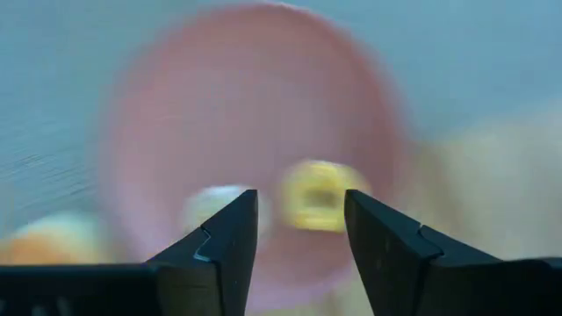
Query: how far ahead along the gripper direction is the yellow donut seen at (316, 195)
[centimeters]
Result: 7.6
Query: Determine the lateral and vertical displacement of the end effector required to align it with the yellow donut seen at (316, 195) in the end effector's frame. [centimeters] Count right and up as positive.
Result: 1.4, -3.5
